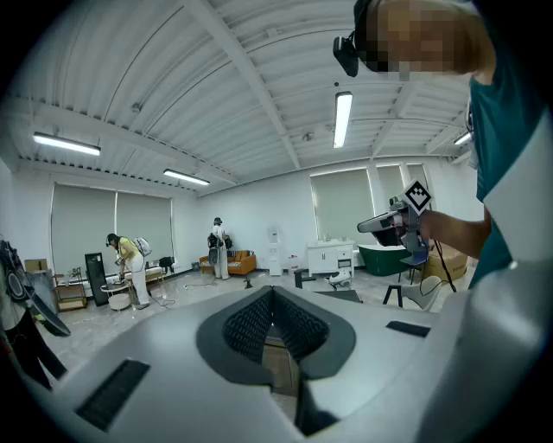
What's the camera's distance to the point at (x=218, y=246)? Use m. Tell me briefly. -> Roughly 3.24 m.
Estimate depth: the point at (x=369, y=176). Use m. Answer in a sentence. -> Its depth is about 2.98 m.
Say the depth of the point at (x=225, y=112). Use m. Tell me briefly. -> 1.44 m.
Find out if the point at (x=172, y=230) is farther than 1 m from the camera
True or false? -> True.
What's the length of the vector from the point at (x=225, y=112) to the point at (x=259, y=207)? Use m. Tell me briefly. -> Straight line: 2.66 m.
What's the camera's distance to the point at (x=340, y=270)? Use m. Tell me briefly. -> Estimated at 2.61 m.
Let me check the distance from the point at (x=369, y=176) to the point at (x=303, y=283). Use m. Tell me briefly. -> Just about 3.21 m.
